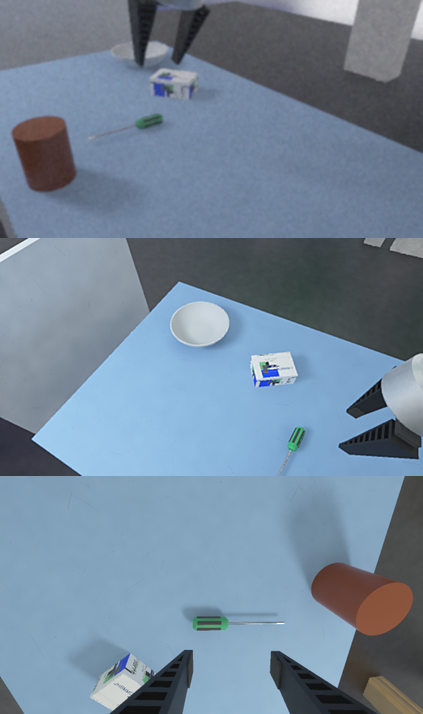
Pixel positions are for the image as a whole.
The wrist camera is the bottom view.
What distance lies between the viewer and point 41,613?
0.224 meters

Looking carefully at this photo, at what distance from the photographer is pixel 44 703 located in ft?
0.908

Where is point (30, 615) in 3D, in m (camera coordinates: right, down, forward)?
(-0.207, 0.023, 0.223)

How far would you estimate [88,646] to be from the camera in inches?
9.80

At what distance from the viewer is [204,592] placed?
24.0cm

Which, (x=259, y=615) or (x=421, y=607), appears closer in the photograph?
(x=259, y=615)

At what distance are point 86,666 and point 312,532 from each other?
1.093 feet

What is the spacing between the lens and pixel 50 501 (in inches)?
7.18

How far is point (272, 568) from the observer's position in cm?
23.9

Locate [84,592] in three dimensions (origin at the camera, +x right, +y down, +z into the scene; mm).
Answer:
(-143, -3, 221)

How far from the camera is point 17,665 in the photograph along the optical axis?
9.74 inches

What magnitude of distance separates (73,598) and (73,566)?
1.53 inches

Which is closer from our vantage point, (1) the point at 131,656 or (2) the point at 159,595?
(2) the point at 159,595

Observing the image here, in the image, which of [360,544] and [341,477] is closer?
[341,477]

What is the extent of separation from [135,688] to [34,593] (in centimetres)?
15.5

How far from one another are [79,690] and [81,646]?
0.254ft

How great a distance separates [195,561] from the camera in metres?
0.223
